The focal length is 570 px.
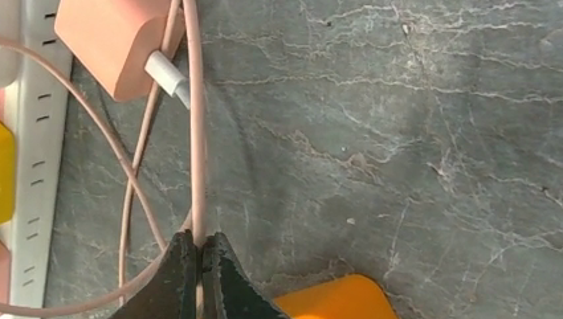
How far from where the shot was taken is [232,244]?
242 millimetres

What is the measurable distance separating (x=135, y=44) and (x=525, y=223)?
13.9 cm

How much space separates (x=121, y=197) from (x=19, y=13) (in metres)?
0.100

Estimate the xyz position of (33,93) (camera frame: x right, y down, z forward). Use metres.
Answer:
(-0.117, -0.032, 0.259)

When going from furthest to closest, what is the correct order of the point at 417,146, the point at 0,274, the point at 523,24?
the point at 0,274 > the point at 417,146 > the point at 523,24

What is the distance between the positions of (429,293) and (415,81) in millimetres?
71

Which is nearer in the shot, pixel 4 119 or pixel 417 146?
pixel 417 146

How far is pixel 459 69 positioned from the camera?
168 millimetres

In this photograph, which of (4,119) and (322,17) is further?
(4,119)

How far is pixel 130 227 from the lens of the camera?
11.17 inches

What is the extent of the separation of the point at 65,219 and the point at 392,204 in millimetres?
206

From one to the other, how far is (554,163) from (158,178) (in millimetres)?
161

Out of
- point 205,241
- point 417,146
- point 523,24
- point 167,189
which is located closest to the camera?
point 205,241

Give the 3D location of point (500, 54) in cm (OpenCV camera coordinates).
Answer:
(5.7, -2.8, 16.1)

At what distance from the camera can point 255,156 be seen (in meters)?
0.220

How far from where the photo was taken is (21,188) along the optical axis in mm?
287

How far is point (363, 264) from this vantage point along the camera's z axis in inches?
8.15

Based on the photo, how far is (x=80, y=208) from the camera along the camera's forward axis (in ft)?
1.003

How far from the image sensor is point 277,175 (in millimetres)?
217

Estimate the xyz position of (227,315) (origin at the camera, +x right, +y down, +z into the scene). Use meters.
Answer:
(-0.009, 0.025, 0.089)

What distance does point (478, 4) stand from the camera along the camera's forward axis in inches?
6.29

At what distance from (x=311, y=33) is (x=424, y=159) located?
0.054m

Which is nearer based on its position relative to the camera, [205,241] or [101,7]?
[205,241]
